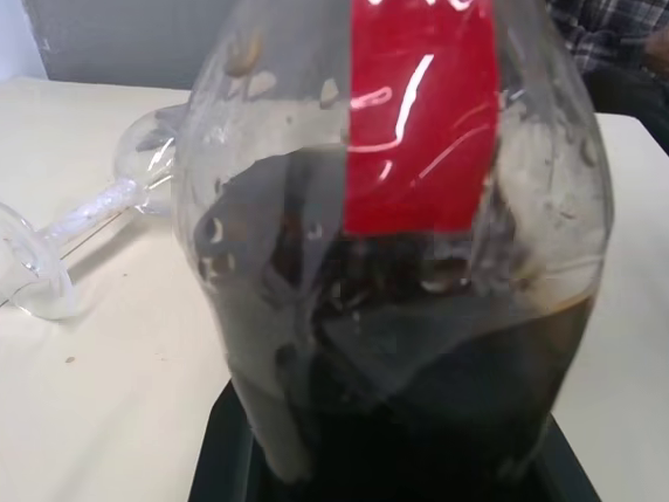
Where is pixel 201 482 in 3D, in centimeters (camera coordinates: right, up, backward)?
(-1.8, -3.1, -6.1)

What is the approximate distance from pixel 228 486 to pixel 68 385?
18.7 centimetres

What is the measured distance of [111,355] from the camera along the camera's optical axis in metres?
0.223

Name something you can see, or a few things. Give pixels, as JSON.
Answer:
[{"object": "dark drink", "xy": [415, 399]}, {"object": "red label", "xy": [422, 107]}, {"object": "wine glass", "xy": [88, 207]}]

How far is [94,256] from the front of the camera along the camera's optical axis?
288 mm

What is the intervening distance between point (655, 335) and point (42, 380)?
0.292 metres

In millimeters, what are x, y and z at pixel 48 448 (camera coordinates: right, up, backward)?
(-114, -79, -180)

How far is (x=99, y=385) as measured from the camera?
0.207m

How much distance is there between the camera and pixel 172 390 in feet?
0.670

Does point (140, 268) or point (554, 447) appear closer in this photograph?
point (554, 447)

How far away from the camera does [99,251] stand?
29.3 cm

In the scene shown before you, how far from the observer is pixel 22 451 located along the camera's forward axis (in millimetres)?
180

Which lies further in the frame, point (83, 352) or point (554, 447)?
point (83, 352)

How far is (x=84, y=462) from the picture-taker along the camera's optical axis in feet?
0.575

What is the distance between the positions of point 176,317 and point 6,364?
8.2cm

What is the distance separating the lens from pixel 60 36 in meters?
0.740

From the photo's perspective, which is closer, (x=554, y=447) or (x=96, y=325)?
(x=554, y=447)

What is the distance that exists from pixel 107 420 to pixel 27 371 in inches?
2.25
